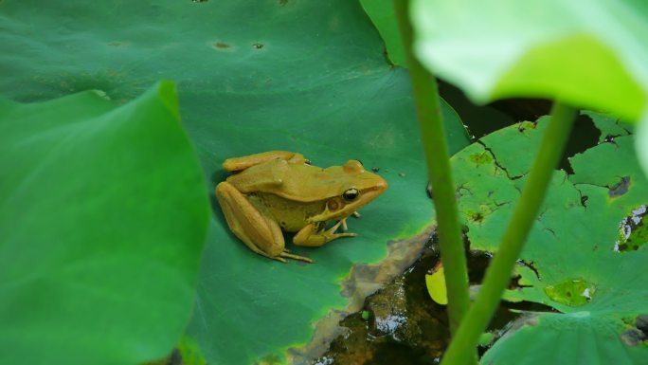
Operator: Can you tell how far the frog seen at <293, 200> is from the camera? Use meters. Tell me briefly.
Robot: Maybe 0.361 m.
Operator: What is the true length of the frog seen at <293, 200>, not its size in pixels? Use meters. Tell me briefly.
Robot: Maybe 0.050 m.
